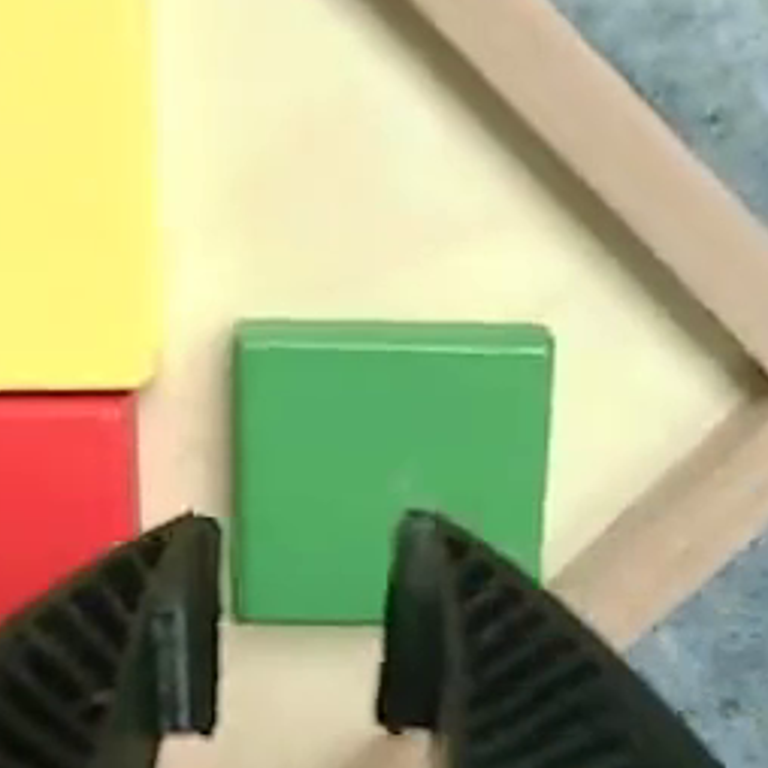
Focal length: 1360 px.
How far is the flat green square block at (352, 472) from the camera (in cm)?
15.3
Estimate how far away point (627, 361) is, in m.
0.158
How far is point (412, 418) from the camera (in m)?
0.152
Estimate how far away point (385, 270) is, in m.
0.156
